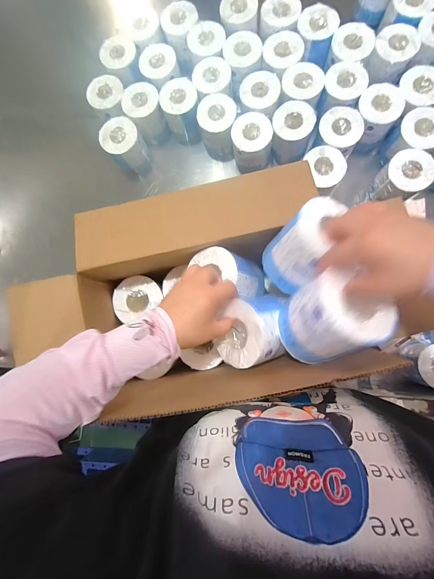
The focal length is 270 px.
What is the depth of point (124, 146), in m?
0.73
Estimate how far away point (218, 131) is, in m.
0.68
